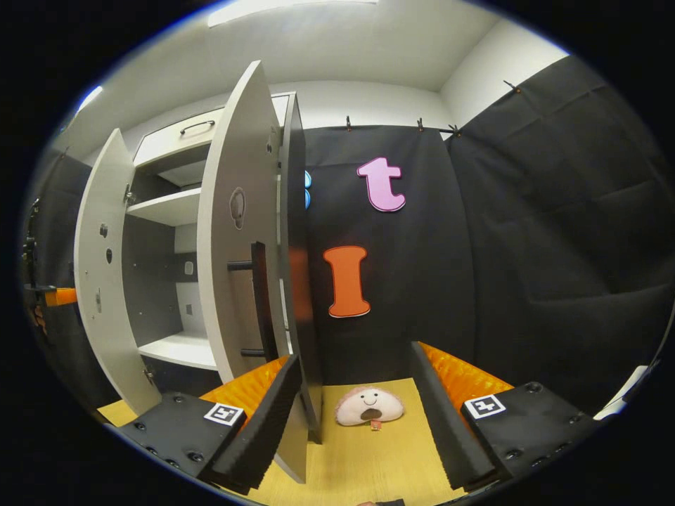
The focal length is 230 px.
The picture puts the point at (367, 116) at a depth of 162.3 cm.
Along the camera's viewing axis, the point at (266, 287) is 21.8 cm out.
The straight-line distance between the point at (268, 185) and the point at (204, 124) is 38.6 cm.
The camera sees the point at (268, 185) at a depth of 37.3 cm.
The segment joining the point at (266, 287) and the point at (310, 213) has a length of 74.8 cm.
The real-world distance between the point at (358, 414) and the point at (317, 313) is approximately 49.5 cm.
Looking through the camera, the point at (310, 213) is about 93.0 cm away.
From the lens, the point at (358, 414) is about 52.6 cm away.
